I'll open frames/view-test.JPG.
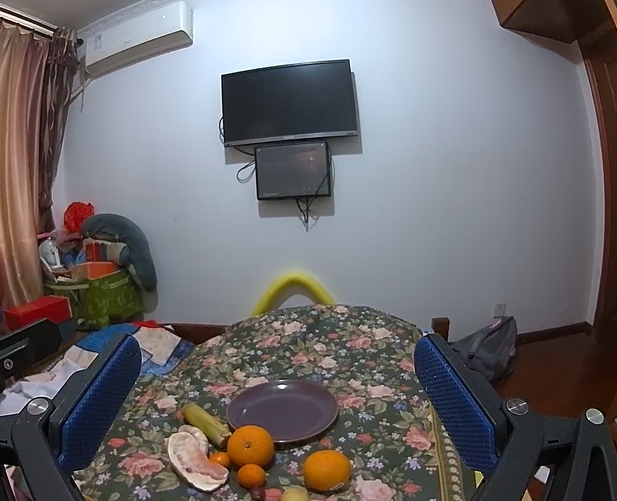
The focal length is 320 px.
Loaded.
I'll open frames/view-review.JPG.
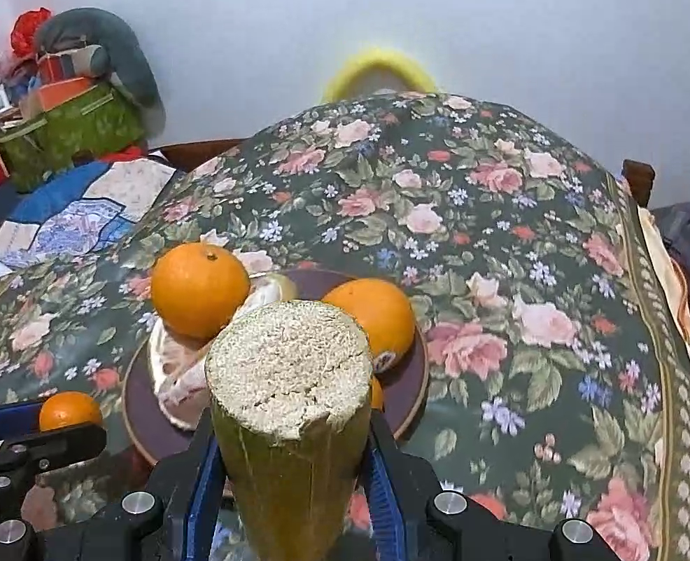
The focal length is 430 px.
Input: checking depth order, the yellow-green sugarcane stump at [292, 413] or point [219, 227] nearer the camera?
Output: yellow-green sugarcane stump at [292, 413]
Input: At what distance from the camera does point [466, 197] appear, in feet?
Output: 1.5
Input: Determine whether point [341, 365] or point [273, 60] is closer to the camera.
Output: point [341, 365]
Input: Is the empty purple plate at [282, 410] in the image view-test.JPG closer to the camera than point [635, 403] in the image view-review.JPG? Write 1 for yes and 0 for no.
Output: 0
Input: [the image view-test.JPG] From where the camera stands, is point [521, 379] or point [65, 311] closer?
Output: point [65, 311]
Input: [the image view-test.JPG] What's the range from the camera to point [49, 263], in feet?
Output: 5.1
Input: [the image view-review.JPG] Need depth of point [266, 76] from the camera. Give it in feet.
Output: 4.6
